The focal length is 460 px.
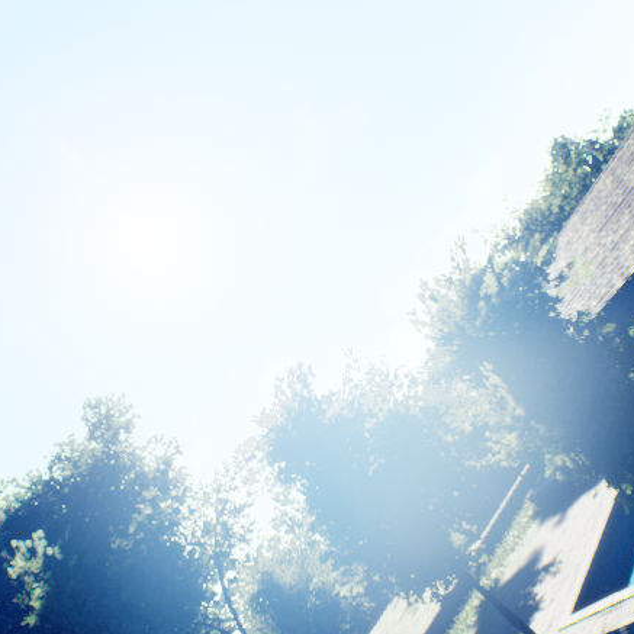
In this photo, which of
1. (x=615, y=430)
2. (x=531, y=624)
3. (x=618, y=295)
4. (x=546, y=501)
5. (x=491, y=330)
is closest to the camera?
(x=615, y=430)

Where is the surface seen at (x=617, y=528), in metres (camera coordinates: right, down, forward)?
(8.79, 6.25, 13.07)

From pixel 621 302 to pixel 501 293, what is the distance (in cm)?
2021

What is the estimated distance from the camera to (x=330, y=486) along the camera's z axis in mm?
11067

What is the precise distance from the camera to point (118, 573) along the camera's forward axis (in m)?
30.7

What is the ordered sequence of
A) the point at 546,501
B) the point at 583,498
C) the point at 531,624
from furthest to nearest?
the point at 546,501 → the point at 583,498 → the point at 531,624

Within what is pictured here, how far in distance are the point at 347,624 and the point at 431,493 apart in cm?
1005

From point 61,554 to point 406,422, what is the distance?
28.3 metres

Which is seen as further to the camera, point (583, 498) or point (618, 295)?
point (618, 295)

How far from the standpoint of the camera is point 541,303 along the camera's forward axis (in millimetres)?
7139

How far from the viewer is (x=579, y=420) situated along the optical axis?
6.44 metres

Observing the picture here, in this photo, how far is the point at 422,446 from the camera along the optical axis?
1113cm

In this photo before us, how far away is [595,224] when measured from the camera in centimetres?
2605

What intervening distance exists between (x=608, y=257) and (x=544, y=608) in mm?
18572

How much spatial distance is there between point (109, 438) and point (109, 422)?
1.58m

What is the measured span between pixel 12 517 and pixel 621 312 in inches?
1793

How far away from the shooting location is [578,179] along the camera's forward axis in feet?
193

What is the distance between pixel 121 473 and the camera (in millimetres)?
44357

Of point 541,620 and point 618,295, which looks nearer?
point 541,620

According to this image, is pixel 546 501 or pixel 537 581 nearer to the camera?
pixel 537 581

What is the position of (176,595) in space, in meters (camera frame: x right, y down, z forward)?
(-10.68, 21.27, 33.43)

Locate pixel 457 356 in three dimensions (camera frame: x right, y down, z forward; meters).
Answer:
(2.49, 0.74, 8.18)

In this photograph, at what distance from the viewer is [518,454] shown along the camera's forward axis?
672 centimetres
